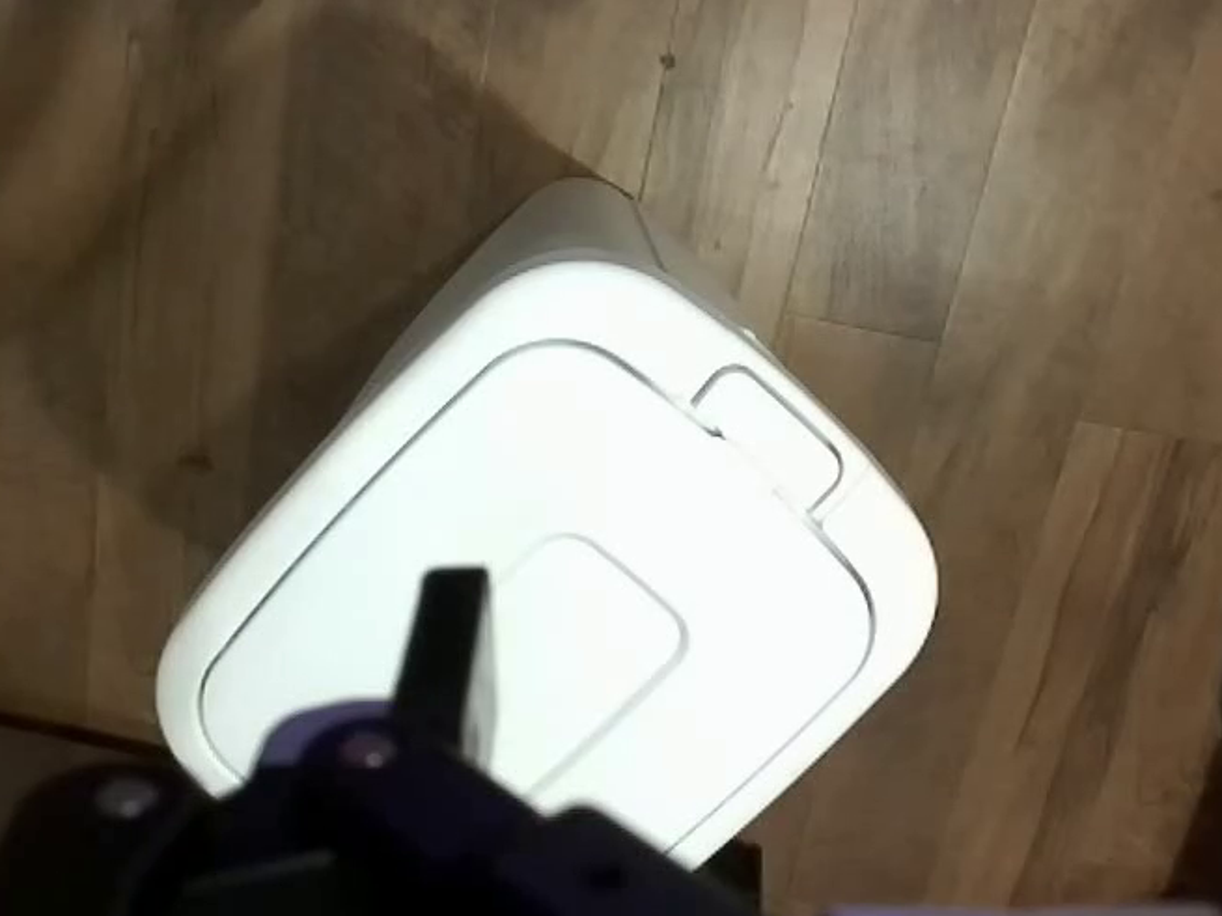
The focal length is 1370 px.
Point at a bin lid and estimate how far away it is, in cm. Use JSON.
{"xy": [676, 594], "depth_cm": 71.0}
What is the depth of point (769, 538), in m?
0.702
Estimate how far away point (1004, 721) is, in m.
1.405
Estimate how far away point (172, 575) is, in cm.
133.1
